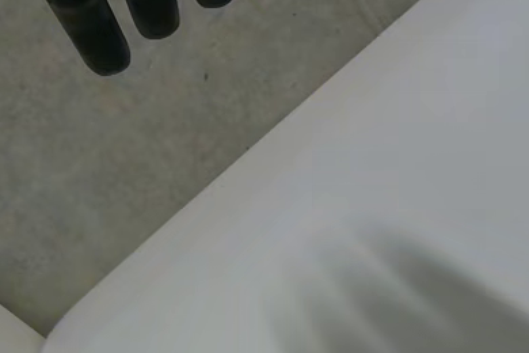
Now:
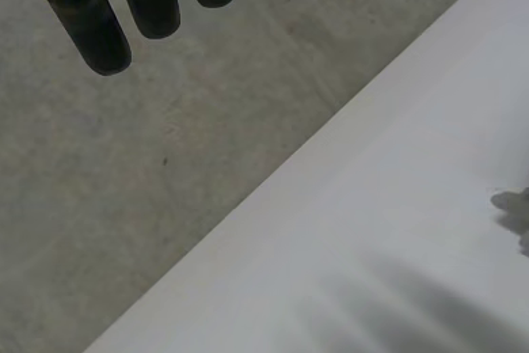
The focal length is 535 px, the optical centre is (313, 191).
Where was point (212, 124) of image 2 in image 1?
[253, 40]
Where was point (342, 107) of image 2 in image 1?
[385, 30]
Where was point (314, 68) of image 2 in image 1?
out of view
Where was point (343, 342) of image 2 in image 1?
[405, 235]
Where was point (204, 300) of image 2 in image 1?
[247, 209]
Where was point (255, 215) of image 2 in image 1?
[296, 132]
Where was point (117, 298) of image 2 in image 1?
[155, 211]
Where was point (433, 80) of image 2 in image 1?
out of view
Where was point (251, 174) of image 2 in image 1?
[290, 94]
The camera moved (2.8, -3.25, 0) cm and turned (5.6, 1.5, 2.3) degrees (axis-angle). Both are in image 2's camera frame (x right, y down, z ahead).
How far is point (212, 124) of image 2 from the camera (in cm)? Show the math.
Same point in image 1: (253, 40)
Lens distortion: small
Without the rotation = (253, 40) rotated by (-5.6, -1.5, -2.3) degrees = (235, 97)
Disparity in y = 97 - 124 = -27 px
Pixels from centre = 97 - 191 = -94 px
Depth = (focal length × move down - pixels from centre × move ahead) / disparity = (535 × (-3.25) - (-94) × 0) / (-27) = (-1738.75 - 0) / (-27) = -1738.75 / (-27) = 64.4 cm
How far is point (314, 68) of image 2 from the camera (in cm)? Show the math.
Same point in image 1: out of view, so can't triangulate
Depth by eye ≈ 68.0 cm
